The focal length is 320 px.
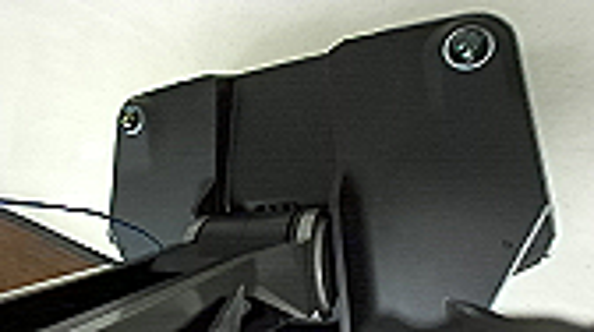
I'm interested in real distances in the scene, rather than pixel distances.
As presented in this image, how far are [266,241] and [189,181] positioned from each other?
0.23 meters

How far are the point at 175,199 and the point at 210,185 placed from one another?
7.2 centimetres

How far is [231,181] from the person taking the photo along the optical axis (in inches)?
20.39

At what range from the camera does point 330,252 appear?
1.209 ft

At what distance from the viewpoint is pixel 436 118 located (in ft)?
1.29

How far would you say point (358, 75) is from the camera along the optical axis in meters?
0.43

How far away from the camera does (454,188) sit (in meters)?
0.38

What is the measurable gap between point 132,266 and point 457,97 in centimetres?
39.1

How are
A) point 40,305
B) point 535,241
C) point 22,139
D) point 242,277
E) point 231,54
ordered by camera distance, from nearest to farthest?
point 40,305, point 242,277, point 535,241, point 231,54, point 22,139

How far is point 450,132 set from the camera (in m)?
0.39

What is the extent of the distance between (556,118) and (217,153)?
57.7cm

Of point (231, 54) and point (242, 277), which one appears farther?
point (231, 54)

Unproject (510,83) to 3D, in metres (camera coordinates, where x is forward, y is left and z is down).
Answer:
(0.368, -0.248, -0.096)

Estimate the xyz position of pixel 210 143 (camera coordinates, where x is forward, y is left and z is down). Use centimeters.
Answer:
(50.9, 13.7, -3.7)

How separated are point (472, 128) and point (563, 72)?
31.6 centimetres

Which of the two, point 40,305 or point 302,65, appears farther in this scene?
point 302,65

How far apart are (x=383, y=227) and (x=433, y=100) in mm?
169

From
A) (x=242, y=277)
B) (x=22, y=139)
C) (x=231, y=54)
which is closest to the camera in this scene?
(x=242, y=277)

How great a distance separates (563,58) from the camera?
0.54m

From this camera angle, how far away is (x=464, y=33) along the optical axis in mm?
384

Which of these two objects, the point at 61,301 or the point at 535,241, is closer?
the point at 61,301

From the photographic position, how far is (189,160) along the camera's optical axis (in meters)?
0.52

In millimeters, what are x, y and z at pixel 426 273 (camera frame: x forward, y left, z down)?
(376, -152, 127)
